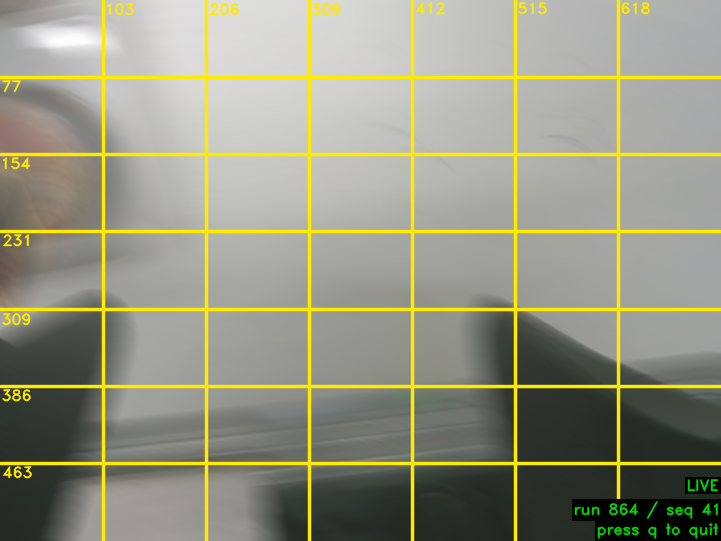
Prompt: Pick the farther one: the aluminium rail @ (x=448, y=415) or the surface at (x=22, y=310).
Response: the aluminium rail @ (x=448, y=415)

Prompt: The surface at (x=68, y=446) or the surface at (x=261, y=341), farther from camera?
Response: the surface at (x=261, y=341)

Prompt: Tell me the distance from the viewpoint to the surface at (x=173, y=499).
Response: roughly 33.6 centimeters

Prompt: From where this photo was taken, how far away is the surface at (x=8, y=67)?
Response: roughly 24.7 centimeters

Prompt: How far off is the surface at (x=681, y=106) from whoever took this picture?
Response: roughly 29.7 centimeters

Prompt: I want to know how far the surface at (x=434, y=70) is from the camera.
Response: roughly 27.6 centimeters

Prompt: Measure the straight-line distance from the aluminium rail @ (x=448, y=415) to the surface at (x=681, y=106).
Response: roughly 19.9 centimeters

